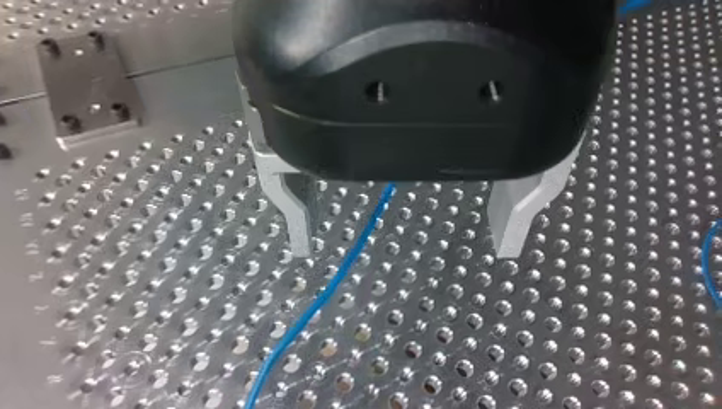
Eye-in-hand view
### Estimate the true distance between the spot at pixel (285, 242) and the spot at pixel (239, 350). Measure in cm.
It comes to 6.8 cm.

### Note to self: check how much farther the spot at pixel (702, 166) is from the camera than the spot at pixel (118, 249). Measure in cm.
That's about 9.0 cm.

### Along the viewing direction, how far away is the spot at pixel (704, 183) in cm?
The depth is 36.9 cm.

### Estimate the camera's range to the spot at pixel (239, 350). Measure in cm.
The depth is 26.3 cm.

